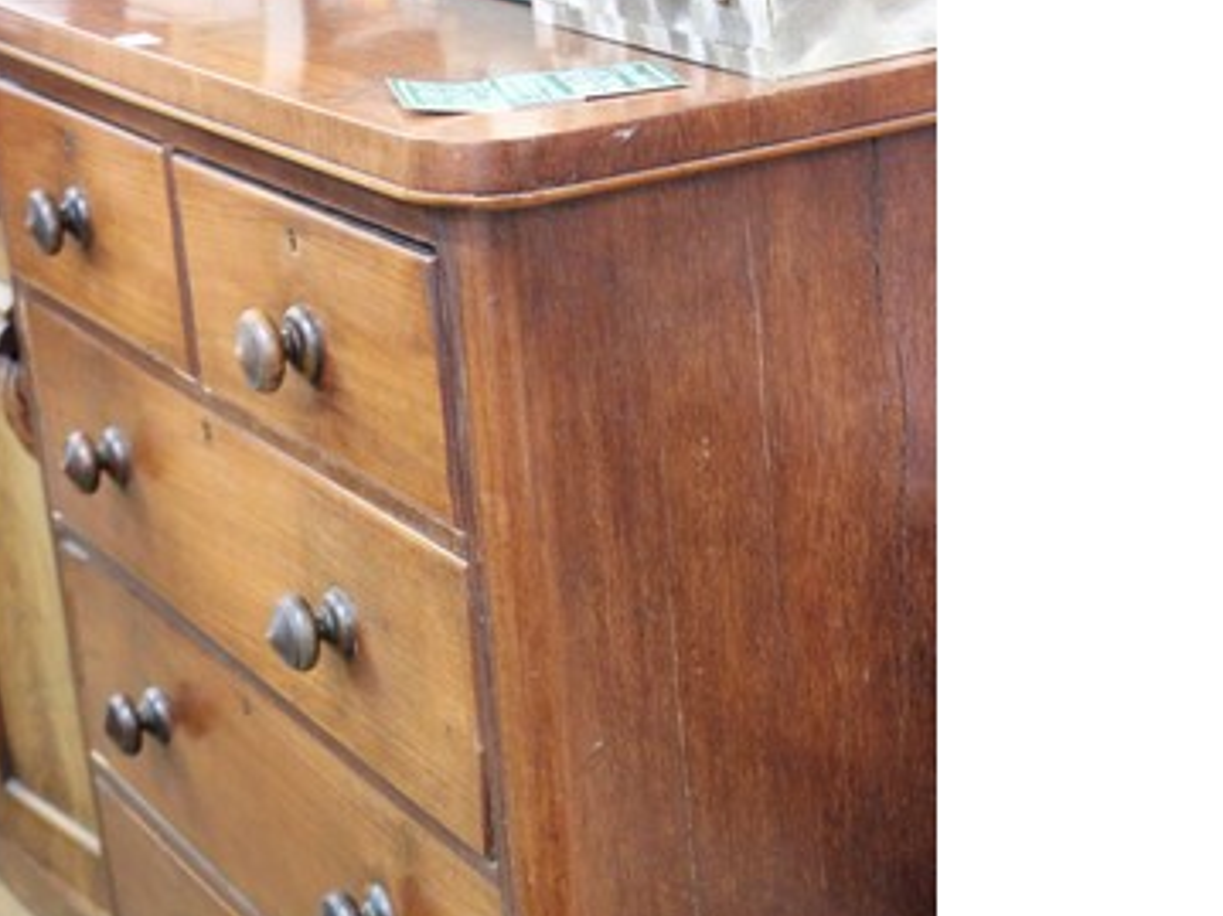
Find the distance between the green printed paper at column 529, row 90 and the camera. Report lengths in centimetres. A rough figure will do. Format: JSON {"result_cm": 277}
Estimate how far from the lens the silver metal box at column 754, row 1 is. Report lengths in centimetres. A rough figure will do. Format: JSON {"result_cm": 273}
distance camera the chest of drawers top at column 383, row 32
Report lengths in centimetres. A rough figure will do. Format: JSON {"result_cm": 308}
